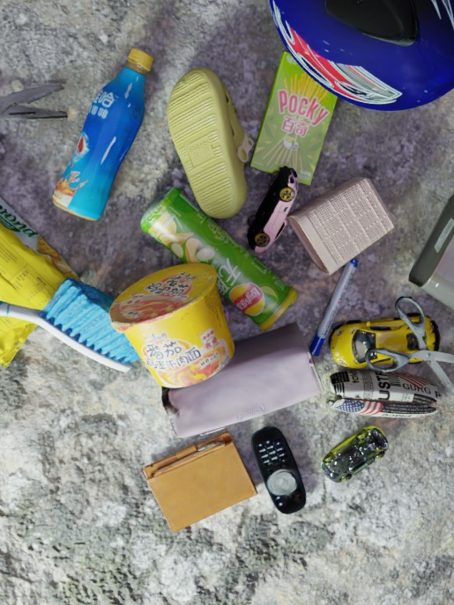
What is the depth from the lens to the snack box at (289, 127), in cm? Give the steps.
Opposite edges: (292, 56), (257, 169)
Real span parallel to the image plane ≈ 15.6 cm
Apparent span = √((292 − 257)² + (169 − 56)²) = 118 px
Focal length ≈ 810 px
Distance = focal length × real span ÷ apparent span = 810 × 15.6 ÷ 118 = 107.1 cm
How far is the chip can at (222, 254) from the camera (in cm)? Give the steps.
Opposite edges: (152, 202), (282, 315)
Real span parallel to the image plane ≈ 22.6 cm
Apparent span = √((282 − 152)² + (315 − 202)²) = 172 px
Distance = focal length × real span ÷ apparent span = 810 × 22.6 ÷ 172 = 106.4 cm
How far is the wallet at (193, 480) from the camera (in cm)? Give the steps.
Opposite edges: (157, 501), (242, 460)
Real span parallel to the image plane ≈ 13.3 cm
Apparent span = √((242 − 157)² + (501 − 460)²) = 94 px
Distance = focal length × real span ÷ apparent span = 810 × 13.3 ÷ 94 = 114.6 cm
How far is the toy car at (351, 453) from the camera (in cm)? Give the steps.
Opposite edges: (325, 474), (384, 433)
Real span parallel to the image plane ≈ 10.4 cm
Apparent span = √((384 − 325)² + (474 − 433)²) = 72 px
Distance = focal length × real span ÷ apparent span = 810 × 10.4 ÷ 72 = 117.0 cm
